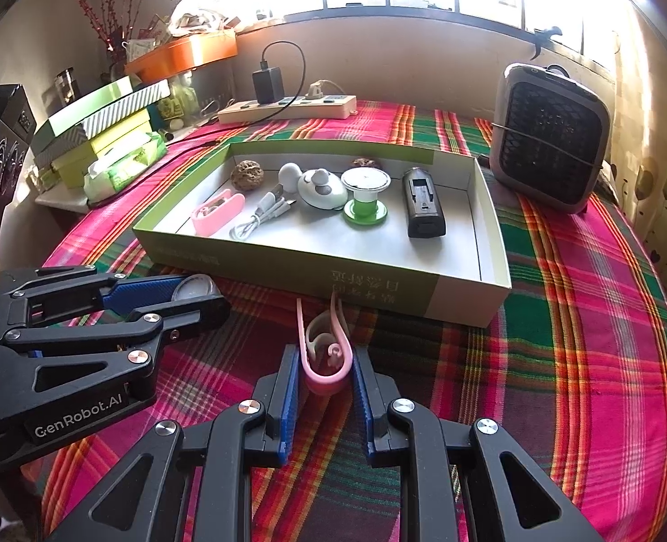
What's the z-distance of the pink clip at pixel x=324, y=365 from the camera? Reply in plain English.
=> Approximately 11.5 centimeters.
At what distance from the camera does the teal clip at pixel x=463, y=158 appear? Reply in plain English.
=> I don't see any teal clip in this image.
